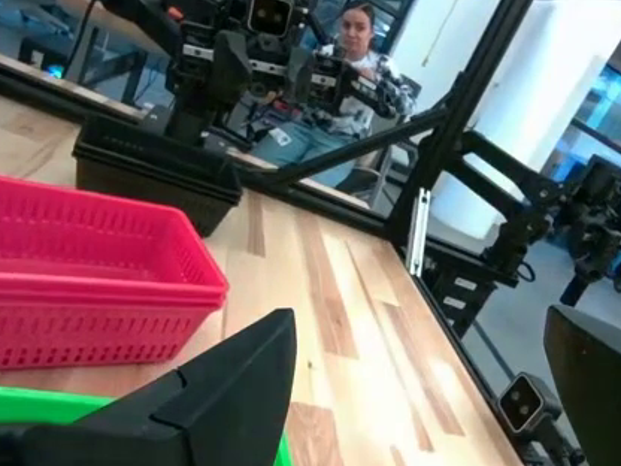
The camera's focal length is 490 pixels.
Q1. What's the distance from my viewpoint to the spot at (x=560, y=81)? Round it. Reply in plain English.
A1. It's 3.61 m away.

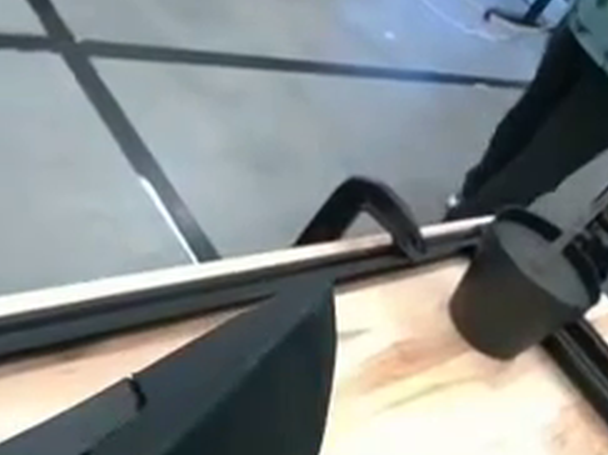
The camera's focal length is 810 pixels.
Q2. What's the distance from my viewpoint to the spot at (x=439, y=313)? Round it. Reply in plain English.
A2. It's 0.73 m away.

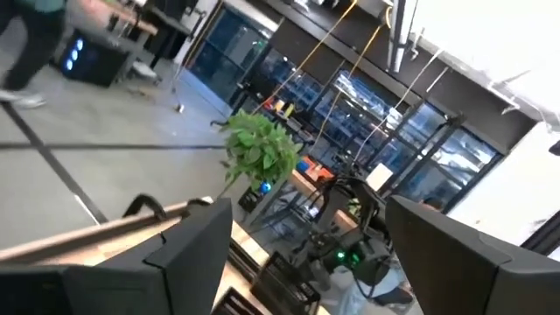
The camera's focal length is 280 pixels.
Q3. What's the distance from my viewpoint to the spot at (x=518, y=44)? Round it. Reply in plain English.
A3. It's 3.17 m away.

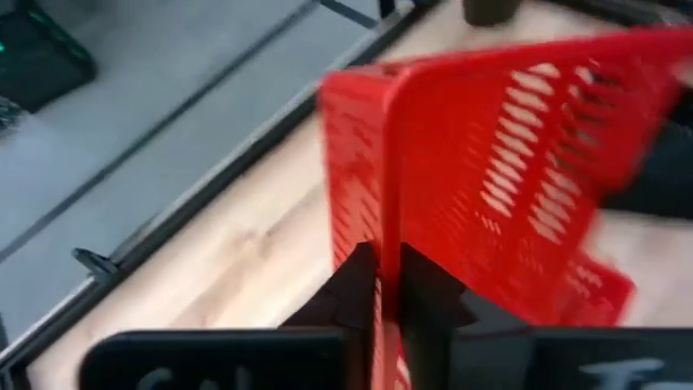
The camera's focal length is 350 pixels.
Q4. What's the distance from my viewpoint to the spot at (x=175, y=24)? Round it. Reply in plain English.
A4. It's 2.30 m away.

